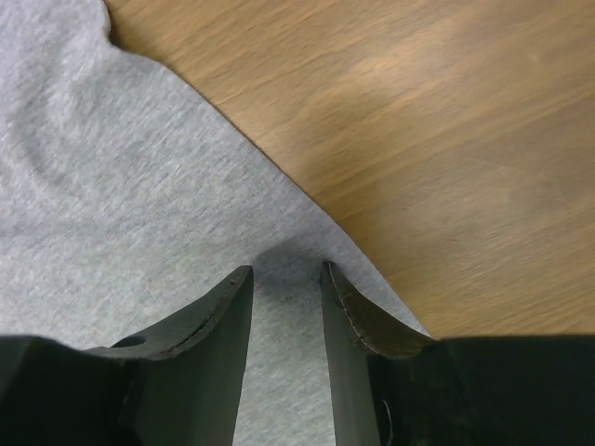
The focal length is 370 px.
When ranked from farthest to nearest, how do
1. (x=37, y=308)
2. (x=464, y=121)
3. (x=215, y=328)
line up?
(x=37, y=308) → (x=464, y=121) → (x=215, y=328)

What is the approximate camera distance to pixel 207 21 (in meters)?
0.134

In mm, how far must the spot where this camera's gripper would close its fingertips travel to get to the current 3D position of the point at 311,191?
34

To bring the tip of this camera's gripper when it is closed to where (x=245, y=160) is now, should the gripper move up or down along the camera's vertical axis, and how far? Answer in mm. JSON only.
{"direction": "up", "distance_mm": 45}

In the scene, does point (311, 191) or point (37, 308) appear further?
point (37, 308)

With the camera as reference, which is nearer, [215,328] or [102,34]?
[215,328]

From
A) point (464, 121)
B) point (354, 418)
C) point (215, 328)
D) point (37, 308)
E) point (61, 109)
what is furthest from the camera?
point (37, 308)

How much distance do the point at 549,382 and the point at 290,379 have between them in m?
0.151

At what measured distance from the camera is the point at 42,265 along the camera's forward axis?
173mm

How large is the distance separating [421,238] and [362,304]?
5.5 cm

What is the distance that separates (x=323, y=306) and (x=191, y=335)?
70 mm

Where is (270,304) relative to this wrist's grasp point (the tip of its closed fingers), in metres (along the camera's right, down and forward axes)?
(-0.007, 0.015, 0.011)

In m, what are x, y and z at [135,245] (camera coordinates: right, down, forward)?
(-0.073, 0.009, 0.162)

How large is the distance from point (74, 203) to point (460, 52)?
167 mm

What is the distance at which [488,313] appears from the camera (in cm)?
14.7

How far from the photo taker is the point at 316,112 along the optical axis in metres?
0.137

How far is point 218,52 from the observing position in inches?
5.37

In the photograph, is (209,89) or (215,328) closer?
(215,328)

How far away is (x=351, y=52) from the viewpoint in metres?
0.130

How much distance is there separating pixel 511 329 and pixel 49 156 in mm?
207

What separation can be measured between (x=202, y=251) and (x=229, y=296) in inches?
2.25

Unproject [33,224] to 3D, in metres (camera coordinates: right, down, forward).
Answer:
(-0.123, -0.001, 0.168)

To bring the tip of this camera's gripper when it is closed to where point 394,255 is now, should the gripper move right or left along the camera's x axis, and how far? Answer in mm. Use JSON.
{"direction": "right", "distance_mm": 43}

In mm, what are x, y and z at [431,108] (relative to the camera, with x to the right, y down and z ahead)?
(47, -42, 130)

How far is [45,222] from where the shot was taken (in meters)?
0.166

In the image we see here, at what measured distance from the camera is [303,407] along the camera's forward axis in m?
0.172

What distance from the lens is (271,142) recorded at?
5.59 inches
